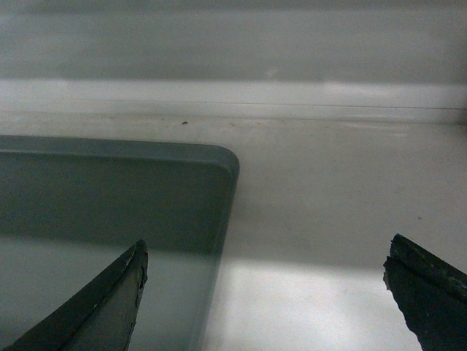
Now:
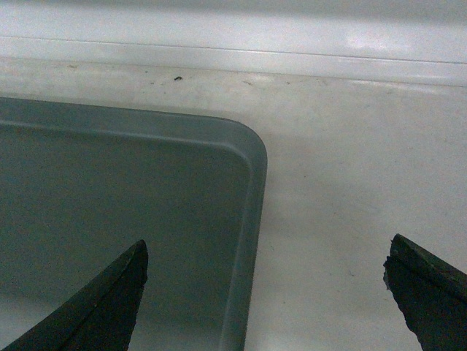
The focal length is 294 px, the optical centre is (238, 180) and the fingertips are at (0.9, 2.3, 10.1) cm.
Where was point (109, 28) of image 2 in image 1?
[138, 92]
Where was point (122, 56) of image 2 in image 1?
[147, 110]
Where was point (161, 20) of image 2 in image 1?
[176, 86]
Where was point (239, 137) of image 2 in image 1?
[223, 156]
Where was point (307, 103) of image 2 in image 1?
[271, 136]
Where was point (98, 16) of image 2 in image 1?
[130, 85]
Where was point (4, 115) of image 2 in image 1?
[68, 148]
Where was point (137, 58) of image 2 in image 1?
[157, 110]
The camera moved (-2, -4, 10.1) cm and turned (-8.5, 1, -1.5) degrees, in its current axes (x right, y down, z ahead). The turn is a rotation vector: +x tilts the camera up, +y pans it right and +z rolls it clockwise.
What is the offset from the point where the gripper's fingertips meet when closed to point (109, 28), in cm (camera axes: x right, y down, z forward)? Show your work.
Same point in image 1: (138, 92)
Lens distortion: small
Without the rotation = (138, 92) rotated by (8.5, -1, 1.5) degrees = (129, 38)
Shift in x = 129 - 109 = 20 px
Pixels from centre = 129 - 238 = -109 px
Depth = (focal length * move right - pixels from centre * move ahead) / shift = (294 * (-2) - (-109) * 10.1) / 20 = (-588 - (-1100.9)) / 20 = 512.9 / 20 = 25.6 cm
Right of the camera ~ -11.4 cm
Down from the camera ~ -13.4 cm
Offset = (right, down, depth) - fingertips = (-11.4, -13.4, 25.6) - (0.9, 2.3, 10.1) = (-12.3, -15.7, 15.5) cm
Between the fingers? no
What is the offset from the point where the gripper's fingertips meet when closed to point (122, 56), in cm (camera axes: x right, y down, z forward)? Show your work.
Same point in image 1: (147, 110)
Lens distortion: small, but there's too little parallax to triangulate reliably
Estimated depth ~ 26.4 cm
Right of the camera = (x - centre x) * depth / focal length = (122 - 238) * 26.4 / 294 = -10.4 cm
Down from the camera = (y - centre y) * depth / focal length = (56 - 180) * 26.4 / 294 = -11.1 cm
Offset = (right, down, depth) - fingertips = (-10.4, -11.1, 26.4) - (0.9, 2.3, 10.1) = (-11.3, -13.4, 16.3) cm
Between the fingers? no
